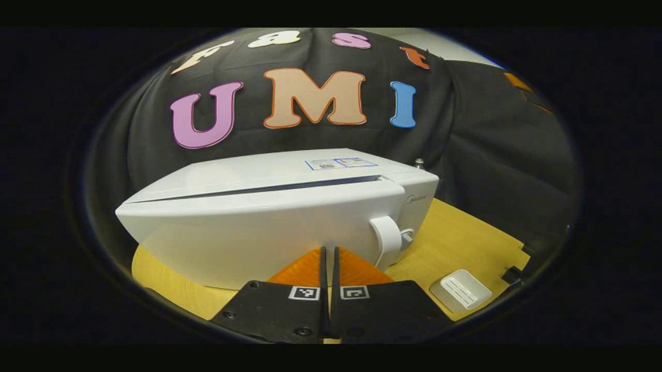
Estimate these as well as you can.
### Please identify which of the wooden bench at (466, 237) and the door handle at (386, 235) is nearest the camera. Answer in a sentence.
Comparing the wooden bench at (466, 237) with the door handle at (386, 235), the nearer to the camera is the door handle.

